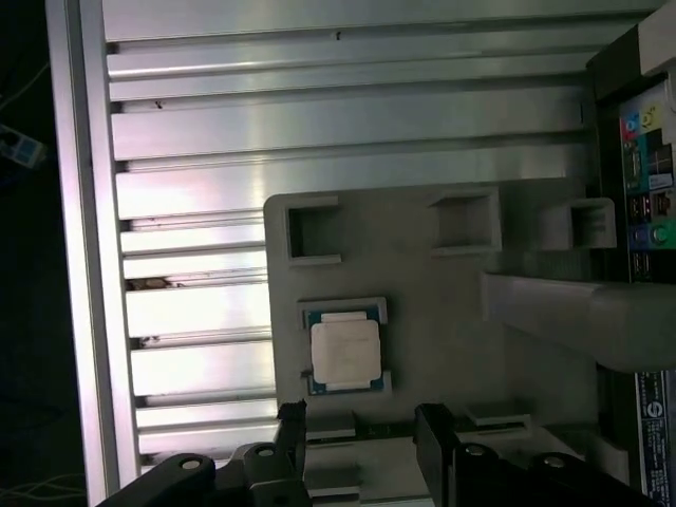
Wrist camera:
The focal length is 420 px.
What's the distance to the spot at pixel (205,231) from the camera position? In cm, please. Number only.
28.0

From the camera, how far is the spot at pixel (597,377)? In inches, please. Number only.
11.1

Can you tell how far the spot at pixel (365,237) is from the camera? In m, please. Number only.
0.276

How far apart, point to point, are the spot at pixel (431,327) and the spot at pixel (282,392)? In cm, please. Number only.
10.8

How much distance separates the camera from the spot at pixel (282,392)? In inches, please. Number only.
10.9

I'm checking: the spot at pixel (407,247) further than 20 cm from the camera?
Yep.

